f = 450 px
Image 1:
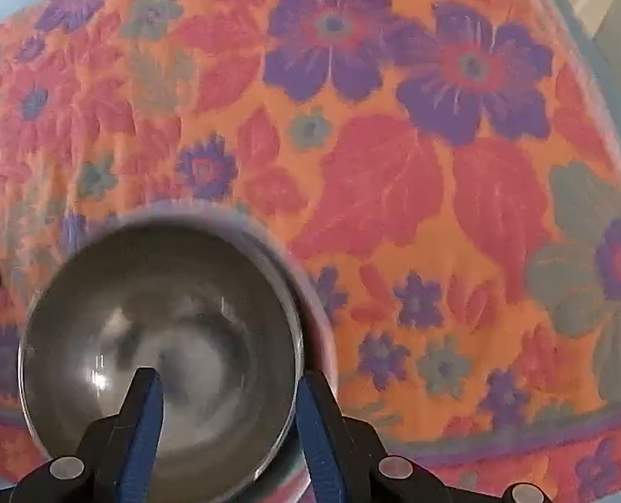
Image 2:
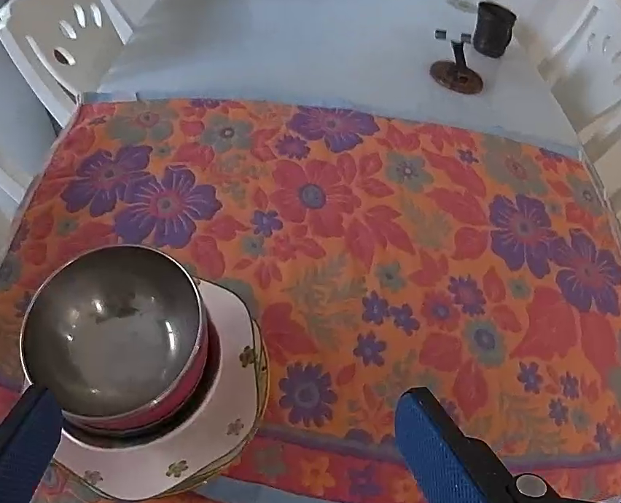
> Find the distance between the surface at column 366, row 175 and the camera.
514mm
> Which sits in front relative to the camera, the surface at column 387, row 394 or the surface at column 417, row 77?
The surface at column 387, row 394
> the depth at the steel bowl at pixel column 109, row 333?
270mm
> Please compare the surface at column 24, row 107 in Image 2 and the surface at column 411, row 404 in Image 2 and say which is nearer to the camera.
The surface at column 411, row 404 in Image 2
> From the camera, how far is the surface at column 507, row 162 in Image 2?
554mm
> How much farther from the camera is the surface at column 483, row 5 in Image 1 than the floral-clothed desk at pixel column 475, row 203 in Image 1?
38mm
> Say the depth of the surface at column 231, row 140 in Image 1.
265mm
